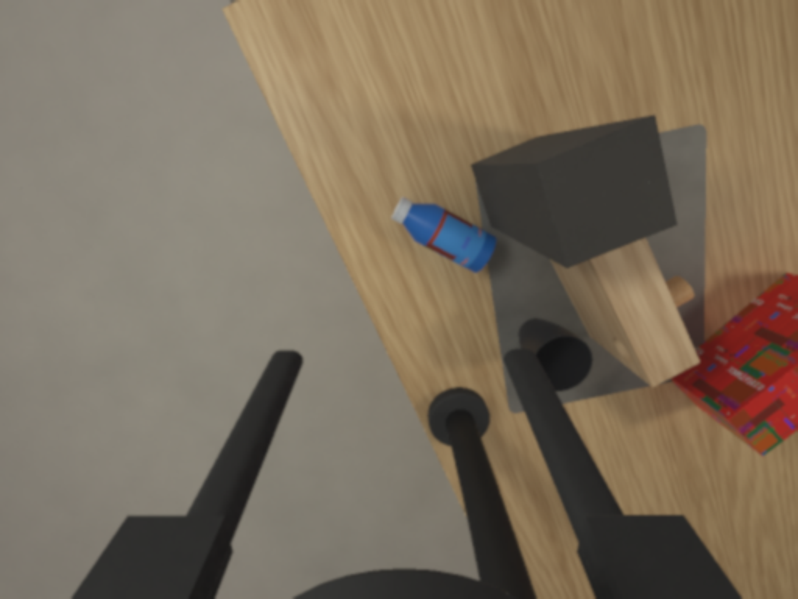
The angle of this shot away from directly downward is 17 degrees.
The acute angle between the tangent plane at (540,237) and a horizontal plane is 90 degrees.
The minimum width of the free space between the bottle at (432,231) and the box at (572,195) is 0.3 inches.
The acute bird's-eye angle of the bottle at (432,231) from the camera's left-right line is 28 degrees.
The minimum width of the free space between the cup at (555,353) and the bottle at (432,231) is 4.1 inches.
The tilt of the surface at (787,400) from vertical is 90 degrees.
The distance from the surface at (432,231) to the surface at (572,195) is 8.3 inches.
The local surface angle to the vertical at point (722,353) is 0 degrees.
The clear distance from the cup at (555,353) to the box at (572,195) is 5.1 inches.
